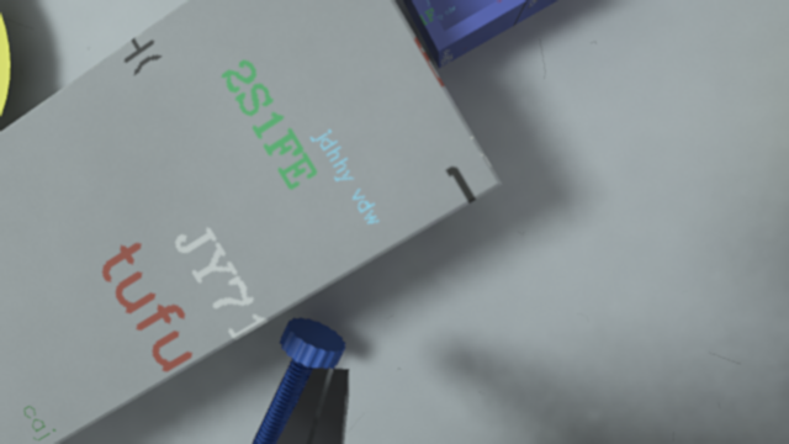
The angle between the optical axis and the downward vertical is 8 degrees.
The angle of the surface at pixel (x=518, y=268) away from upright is 90 degrees.
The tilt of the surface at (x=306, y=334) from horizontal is 89 degrees.
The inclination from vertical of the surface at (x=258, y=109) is 90 degrees.
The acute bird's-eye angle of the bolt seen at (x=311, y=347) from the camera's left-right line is 64 degrees.
